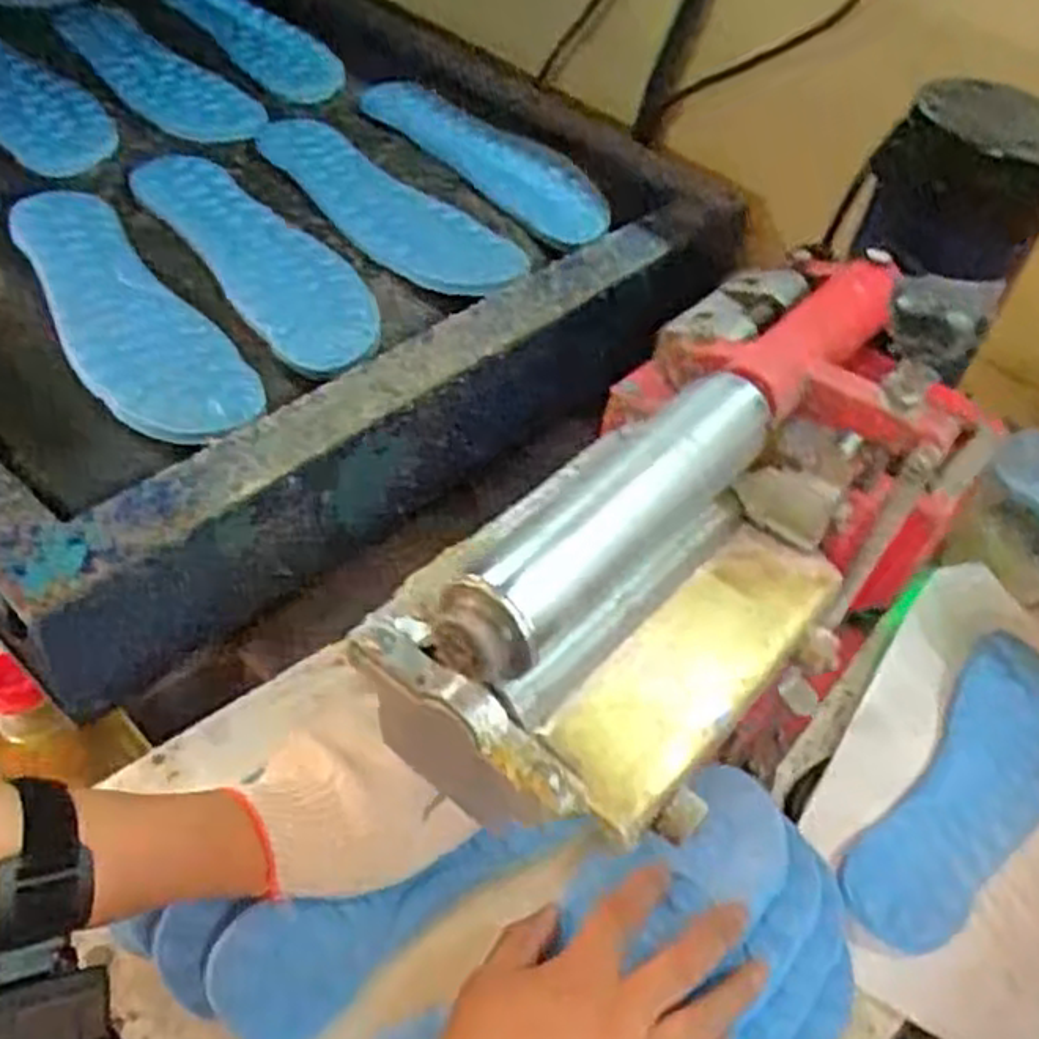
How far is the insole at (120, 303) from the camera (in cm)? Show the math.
Opposite edges: (16, 201), (225, 435)
Actual span ≈ 19.1 cm
Apparent span = √((225 - 16)² + (435 - 201)²) = 314 px
Focal length ≈ 1020 px
Distance from the camera = focal length · actual span / apparent span = 1020 · 19.1 / 314 = 62.0 cm
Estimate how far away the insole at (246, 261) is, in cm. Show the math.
Opposite edges: (166, 155), (353, 366)
Actual span ≈ 18.8 cm
Apparent span = √((353 - 166)² + (366 - 155)²) = 282 px
Distance from the camera = focal length · actual span / apparent span = 1020 · 18.8 / 282 = 68.0 cm
